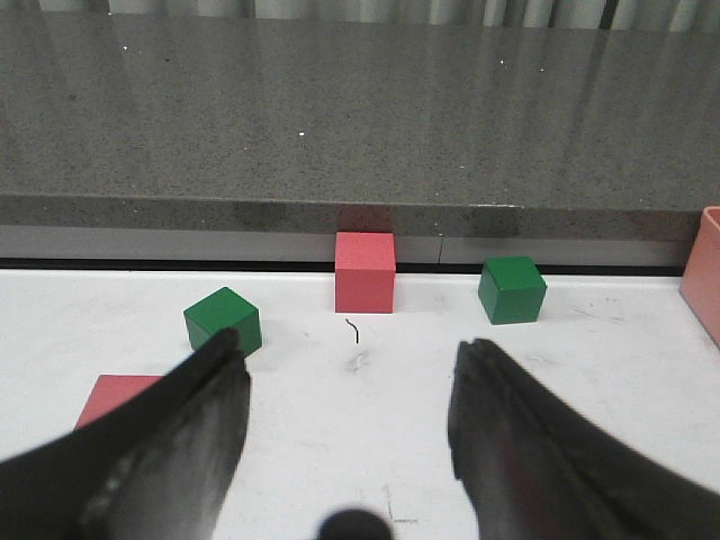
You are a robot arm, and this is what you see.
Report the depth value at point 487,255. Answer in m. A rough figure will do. I'd say 0.62 metres.
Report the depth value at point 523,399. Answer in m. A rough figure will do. I'd say 0.09 metres.
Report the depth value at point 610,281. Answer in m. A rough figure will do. I'd say 0.62 metres.
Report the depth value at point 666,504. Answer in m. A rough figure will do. I'd say 0.06 metres.
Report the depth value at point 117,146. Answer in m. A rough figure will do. I'd say 0.64 metres.
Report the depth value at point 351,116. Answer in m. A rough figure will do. I'd say 0.73 metres.
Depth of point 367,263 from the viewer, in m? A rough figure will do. 0.54 metres from the camera.
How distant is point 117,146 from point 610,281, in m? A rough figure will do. Just about 0.58 metres.
